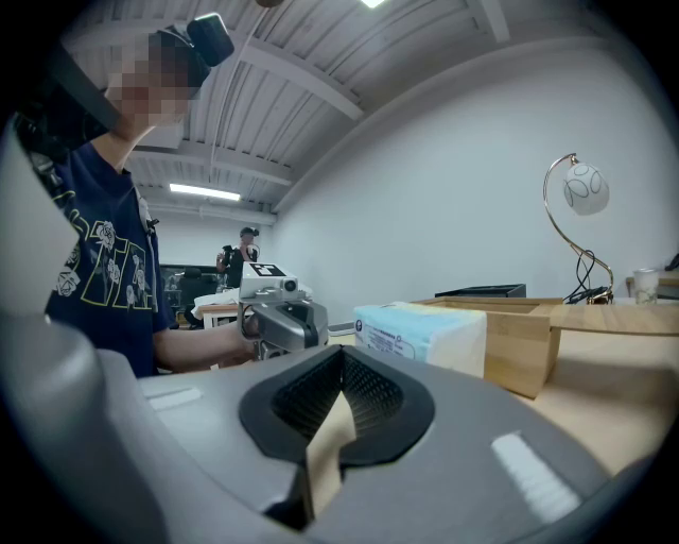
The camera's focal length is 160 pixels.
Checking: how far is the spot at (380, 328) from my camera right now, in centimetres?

The spot at (380, 328) sits about 14.5 cm away.

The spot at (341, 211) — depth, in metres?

Somewhere near 1.878 m.

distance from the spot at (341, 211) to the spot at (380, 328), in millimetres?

I get 1894 mm.

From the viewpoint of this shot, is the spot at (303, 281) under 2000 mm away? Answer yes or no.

no

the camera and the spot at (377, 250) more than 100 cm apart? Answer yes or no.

yes

